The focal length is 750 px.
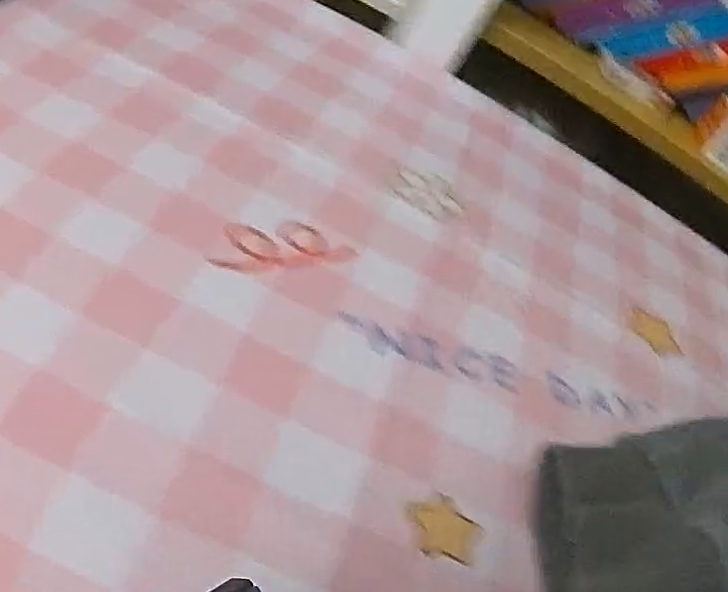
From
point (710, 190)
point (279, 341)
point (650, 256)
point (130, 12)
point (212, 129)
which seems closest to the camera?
point (279, 341)

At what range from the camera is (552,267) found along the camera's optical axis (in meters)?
0.376

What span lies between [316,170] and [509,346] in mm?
119

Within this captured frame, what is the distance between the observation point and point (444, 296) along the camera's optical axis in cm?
32.0

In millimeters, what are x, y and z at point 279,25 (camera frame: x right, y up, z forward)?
(-56, 163, 437)

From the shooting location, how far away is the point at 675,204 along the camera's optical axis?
1.779ft

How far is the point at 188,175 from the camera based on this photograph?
0.305 metres

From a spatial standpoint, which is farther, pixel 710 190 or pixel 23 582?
pixel 710 190

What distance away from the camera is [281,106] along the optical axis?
0.373 meters

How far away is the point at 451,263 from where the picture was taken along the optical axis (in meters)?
0.340

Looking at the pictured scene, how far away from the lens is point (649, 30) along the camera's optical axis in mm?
512

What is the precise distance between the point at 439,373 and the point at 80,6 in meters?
0.272

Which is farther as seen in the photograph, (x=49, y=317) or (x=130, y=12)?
(x=130, y=12)

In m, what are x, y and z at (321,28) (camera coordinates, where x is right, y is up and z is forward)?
(-0.032, 0.168, 0.456)

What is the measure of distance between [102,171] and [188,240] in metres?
0.048

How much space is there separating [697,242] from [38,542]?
45.9cm

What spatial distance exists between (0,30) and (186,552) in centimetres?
27.1

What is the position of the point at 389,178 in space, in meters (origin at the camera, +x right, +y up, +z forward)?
(0.012, 0.058, 0.369)

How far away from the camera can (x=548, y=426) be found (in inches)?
11.45

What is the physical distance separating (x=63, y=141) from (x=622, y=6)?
407 millimetres

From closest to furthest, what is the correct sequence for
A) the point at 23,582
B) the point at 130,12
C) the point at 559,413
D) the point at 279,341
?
the point at 23,582
the point at 279,341
the point at 559,413
the point at 130,12

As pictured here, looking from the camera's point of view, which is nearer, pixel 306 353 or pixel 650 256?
pixel 306 353

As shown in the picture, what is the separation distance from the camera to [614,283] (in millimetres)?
392
